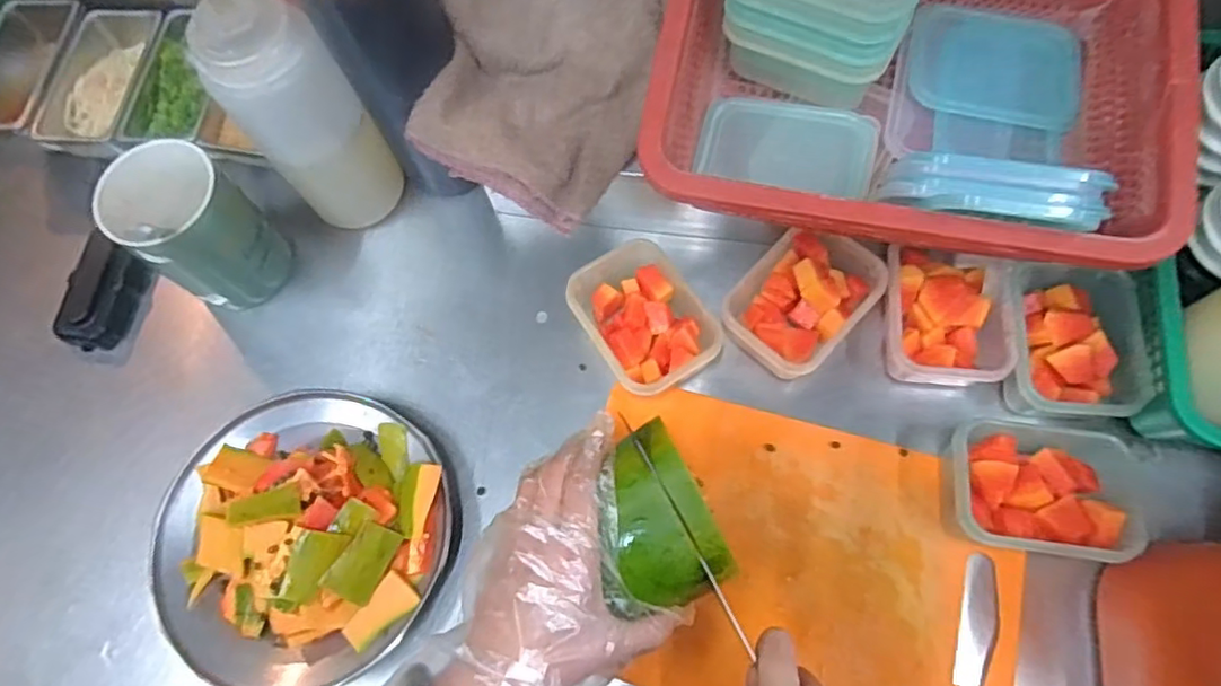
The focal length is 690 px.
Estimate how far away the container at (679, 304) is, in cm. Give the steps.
Edge pixels: (600, 256), (686, 381)
Actual size ≈ 11.3 cm
Size in pixels = √((686 - 600)² + (381 - 256)²) = 152 px
Depth = focal length · actual size / size in pixels = 690 · 11.3 / 152 = 51.3 cm
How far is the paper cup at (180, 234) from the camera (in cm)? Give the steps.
Edge pixels: (120, 155), (266, 301)
Actual size ≈ 15.9 cm
Size in pixels = √((266 - 120)² + (301 - 155)²) = 206 px
Depth = focal length · actual size / size in pixels = 690 · 15.9 / 206 = 53.3 cm
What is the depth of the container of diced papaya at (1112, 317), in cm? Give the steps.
Edge pixels: (1078, 267), (1078, 418)
Actual size ≈ 10.5 cm
Size in pixels = 418 - 267 = 151 px
Depth = focal length · actual size / size in pixels = 690 · 10.5 / 151 = 48.0 cm
